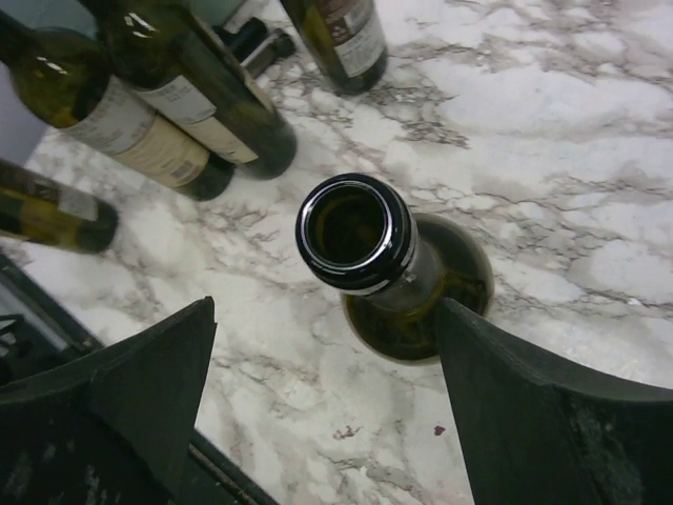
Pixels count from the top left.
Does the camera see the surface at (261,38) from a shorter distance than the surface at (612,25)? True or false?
false

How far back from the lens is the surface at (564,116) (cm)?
around 36.9 cm

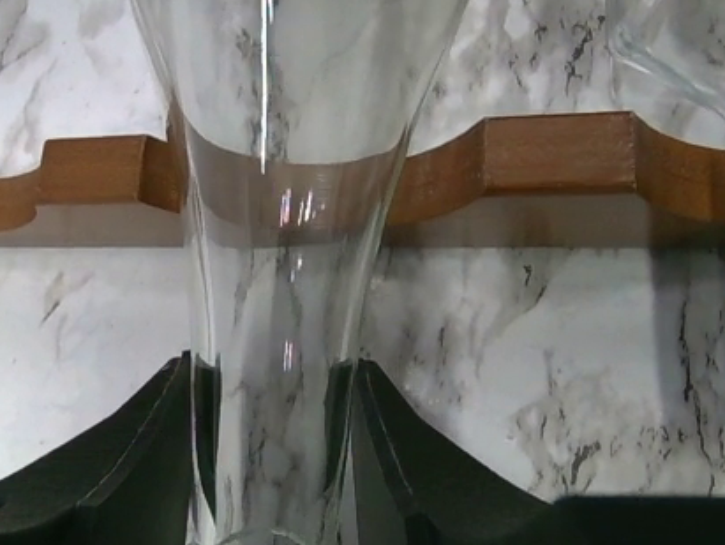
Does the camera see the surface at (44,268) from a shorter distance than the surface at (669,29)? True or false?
false

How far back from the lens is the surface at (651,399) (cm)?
around 15.2 cm

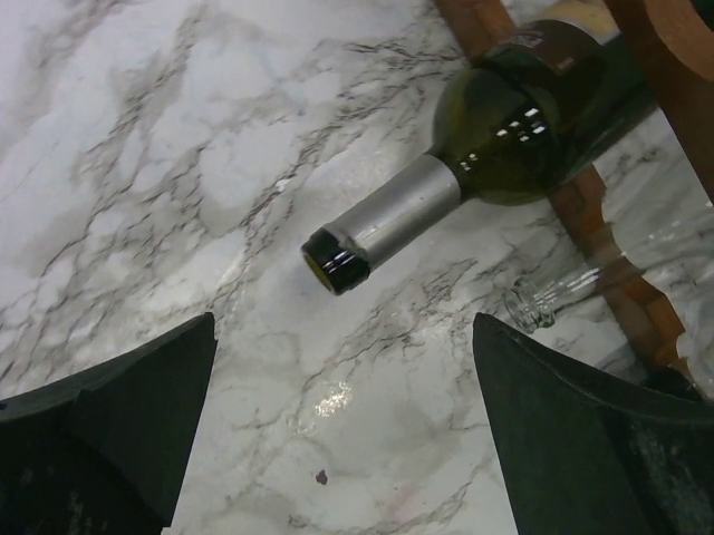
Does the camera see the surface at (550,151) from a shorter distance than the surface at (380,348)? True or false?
true

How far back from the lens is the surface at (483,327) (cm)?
around 14.0 cm

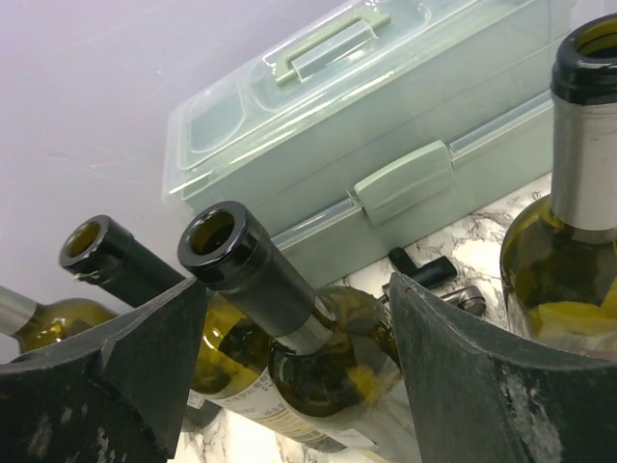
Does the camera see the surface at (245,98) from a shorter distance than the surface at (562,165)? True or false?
false

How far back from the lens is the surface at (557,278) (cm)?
around 16.2 cm

